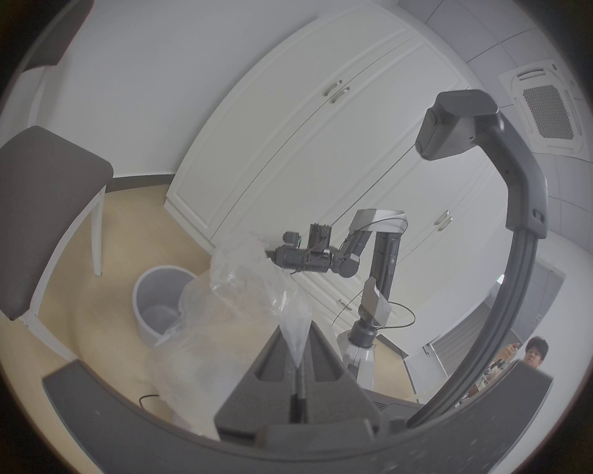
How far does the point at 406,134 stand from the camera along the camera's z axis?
0.537 metres

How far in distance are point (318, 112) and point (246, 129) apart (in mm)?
326

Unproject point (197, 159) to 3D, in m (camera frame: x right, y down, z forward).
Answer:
(-0.503, -0.400, 0.686)

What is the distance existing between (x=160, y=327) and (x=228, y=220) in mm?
563

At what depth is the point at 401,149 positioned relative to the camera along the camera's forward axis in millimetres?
563

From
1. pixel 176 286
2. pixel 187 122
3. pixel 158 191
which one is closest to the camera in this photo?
pixel 176 286

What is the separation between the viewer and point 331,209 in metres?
0.693

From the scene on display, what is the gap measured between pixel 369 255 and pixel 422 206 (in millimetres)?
350

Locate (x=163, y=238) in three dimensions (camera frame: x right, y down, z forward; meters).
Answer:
(-0.690, 0.005, 0.687)

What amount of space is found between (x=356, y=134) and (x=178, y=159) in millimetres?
1111

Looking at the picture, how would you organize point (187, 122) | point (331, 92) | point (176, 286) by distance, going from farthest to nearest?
point (187, 122) → point (331, 92) → point (176, 286)

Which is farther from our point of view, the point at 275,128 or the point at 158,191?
the point at 158,191

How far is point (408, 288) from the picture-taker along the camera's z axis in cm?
76.3

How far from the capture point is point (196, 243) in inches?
33.40

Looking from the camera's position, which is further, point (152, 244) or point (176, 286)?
point (152, 244)

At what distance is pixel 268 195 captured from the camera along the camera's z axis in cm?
70.8

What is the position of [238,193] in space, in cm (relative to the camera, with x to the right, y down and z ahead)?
(-27.1, -20.6, 72.0)

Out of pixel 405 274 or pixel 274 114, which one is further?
pixel 405 274

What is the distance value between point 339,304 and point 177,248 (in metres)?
0.931

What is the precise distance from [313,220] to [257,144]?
426mm

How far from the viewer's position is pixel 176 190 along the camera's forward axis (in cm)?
75.2

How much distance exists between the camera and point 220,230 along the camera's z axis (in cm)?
79.4

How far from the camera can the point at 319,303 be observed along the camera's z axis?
855 millimetres
